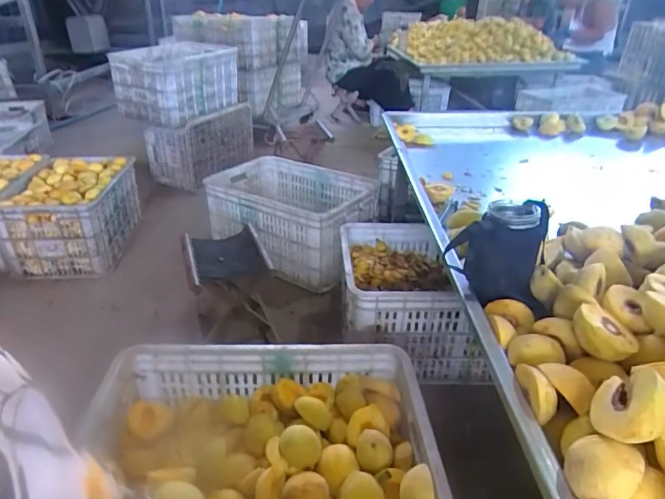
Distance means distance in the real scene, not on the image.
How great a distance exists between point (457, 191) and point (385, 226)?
22.1cm

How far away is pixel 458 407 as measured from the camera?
115.3 cm

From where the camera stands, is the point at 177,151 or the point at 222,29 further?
the point at 222,29

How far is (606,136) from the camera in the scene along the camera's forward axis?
1754mm

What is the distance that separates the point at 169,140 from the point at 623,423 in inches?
75.80

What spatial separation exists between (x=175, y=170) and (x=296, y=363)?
1.468m

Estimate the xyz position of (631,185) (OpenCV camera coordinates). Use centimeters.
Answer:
(82.1, -17.8, 136.0)

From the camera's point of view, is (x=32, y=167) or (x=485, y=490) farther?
(x=32, y=167)

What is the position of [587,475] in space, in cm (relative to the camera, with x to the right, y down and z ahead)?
(21.2, 19.0, 41.0)

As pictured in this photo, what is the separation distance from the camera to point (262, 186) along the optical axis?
6.025ft

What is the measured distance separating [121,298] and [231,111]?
1.029 metres

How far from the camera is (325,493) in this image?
666mm

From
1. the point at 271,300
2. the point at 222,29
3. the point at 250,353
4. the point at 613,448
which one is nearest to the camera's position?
the point at 613,448

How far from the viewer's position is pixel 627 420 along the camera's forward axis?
40.4 cm

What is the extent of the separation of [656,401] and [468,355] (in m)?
0.747

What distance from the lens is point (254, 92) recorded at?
8.086 ft

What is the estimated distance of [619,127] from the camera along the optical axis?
1.785m

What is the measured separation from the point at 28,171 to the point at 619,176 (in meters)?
1.952

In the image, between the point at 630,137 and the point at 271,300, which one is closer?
the point at 271,300

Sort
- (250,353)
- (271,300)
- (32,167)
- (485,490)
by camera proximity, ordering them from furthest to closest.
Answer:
(32,167)
(271,300)
(485,490)
(250,353)

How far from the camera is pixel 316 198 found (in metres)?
1.750

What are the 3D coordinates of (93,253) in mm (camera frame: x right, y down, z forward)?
(-793, 15, 1463)

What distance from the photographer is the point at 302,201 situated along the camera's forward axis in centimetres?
178.3
